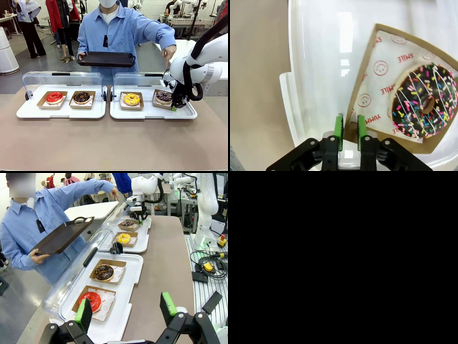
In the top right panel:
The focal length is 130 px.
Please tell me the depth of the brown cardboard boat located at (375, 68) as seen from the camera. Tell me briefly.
5.9 inches or so.
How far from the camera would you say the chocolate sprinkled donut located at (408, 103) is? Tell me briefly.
Looks like 5.1 inches.
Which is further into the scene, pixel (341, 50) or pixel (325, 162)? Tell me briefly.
It would be pixel (341, 50).
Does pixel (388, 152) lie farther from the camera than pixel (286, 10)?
no
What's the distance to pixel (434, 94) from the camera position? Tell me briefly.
4.7 inches from the camera.
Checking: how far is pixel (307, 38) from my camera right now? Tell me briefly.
Around 5.7 inches.
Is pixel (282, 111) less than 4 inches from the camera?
no
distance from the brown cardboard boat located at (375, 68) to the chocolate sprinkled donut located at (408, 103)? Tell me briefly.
Approximately 2.2 inches.
